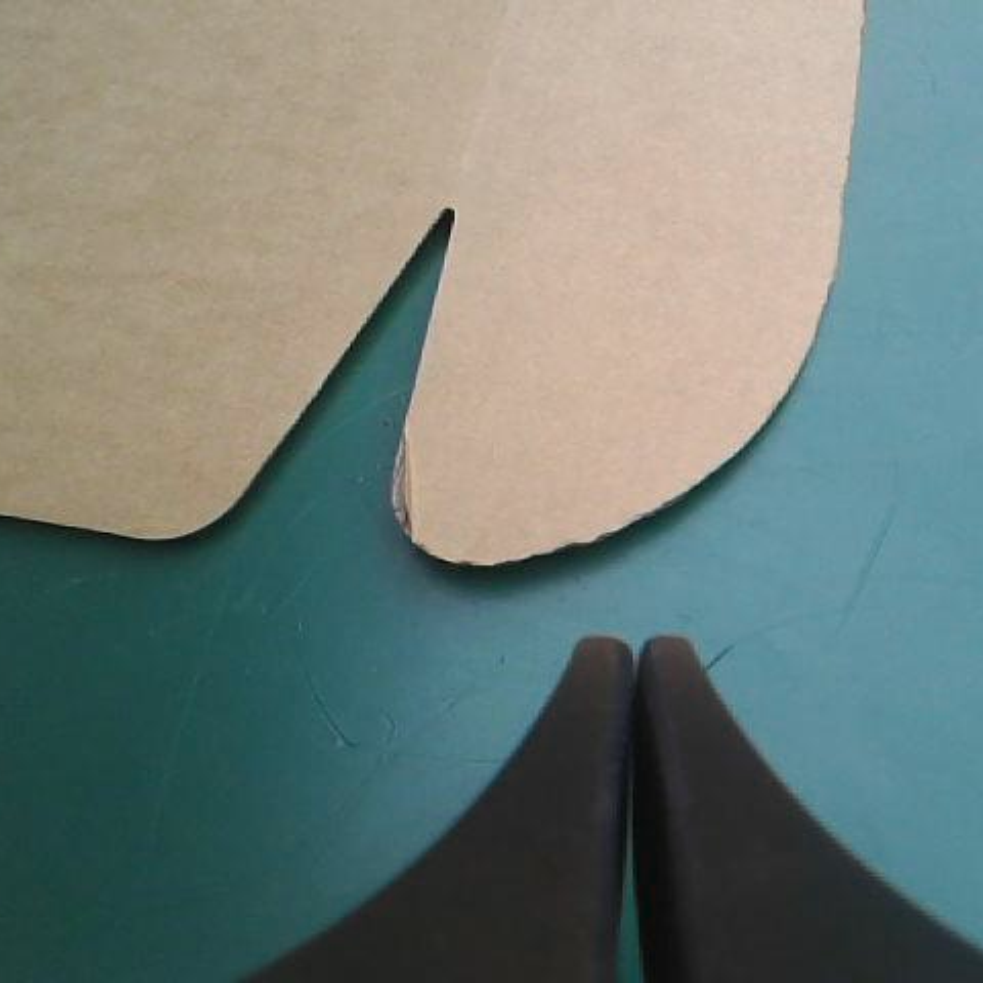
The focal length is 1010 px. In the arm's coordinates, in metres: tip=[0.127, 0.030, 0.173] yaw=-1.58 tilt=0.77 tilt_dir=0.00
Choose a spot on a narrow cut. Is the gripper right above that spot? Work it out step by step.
Narrow cut: at (443, 230)
Going straight down, the gripper lands at: (625, 780)
Offset right in the picture: about -0.048 m
Offset up in the picture: about 0.133 m
Picture right, in the arm's axes = (cos(yaw), sin(yaw)) = (cos(-1.58), sin(-1.58)) = (-0.009, -1.000)
Picture up, in the arm's axes = (-sin(yaw), cos(yaw)) = (1.000, -0.009)
Move = offset right * picture right + offset up * picture up = -0.048 * (-0.009, -1.000) + 0.133 * (1.000, -0.009) = (0.133, 0.047) m
Target = tip + move = (0.127, 0.030) + (0.133, 0.047) = (0.260, 0.077) m
Distance to move = sqrt(0.133^2 + 0.047^2) = 0.141 m
Lined up (within 0.02 m)? 0.141 >= 0.02, so no
